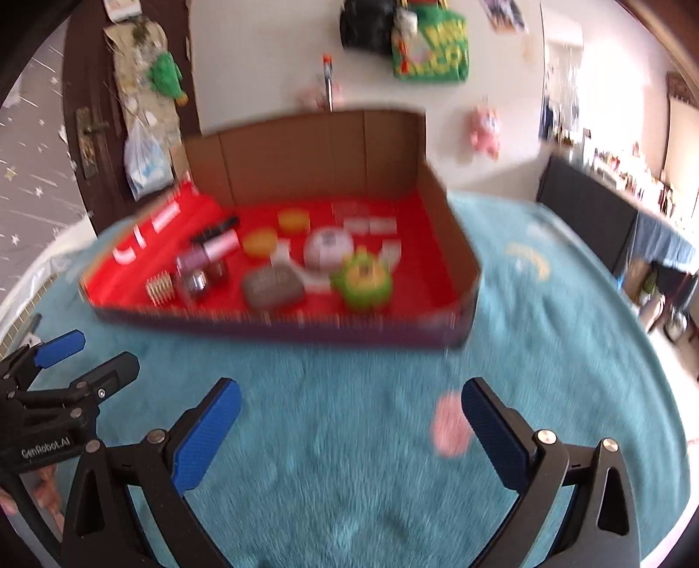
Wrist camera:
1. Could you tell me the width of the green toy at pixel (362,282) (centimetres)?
About 4.2 cm across.
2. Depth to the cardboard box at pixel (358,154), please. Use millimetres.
312 mm from the camera.
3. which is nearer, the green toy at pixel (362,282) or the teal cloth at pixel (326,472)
The teal cloth is nearer.
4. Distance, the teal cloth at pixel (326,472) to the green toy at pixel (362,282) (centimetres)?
Just about 12.2 cm.
